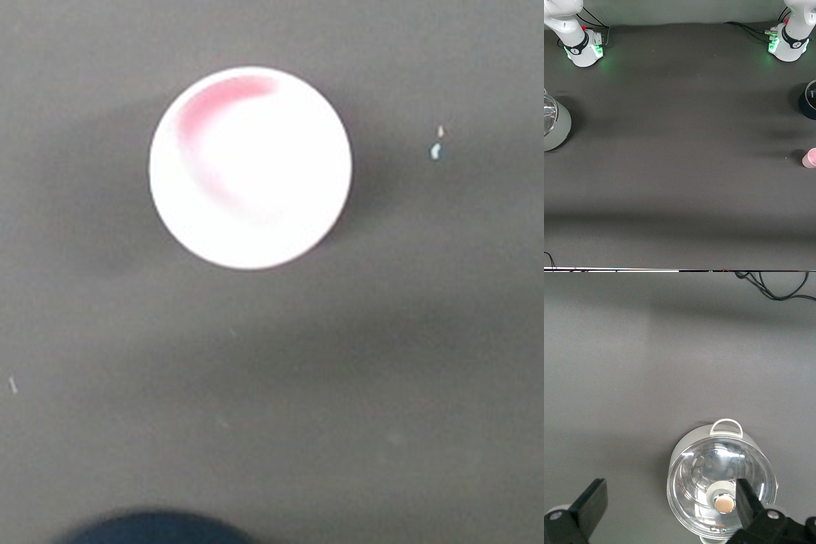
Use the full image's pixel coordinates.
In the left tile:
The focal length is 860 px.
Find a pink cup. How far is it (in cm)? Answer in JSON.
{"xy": [252, 167], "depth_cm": 39.8}
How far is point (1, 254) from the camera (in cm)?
41.4
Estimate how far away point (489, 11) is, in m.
0.39
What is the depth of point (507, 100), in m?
0.40
